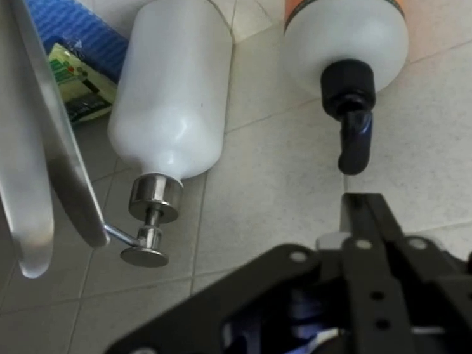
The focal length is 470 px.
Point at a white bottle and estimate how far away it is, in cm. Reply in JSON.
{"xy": [166, 124], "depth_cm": 29.0}
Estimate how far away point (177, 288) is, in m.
0.301
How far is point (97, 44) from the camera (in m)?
0.390
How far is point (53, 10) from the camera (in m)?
0.360
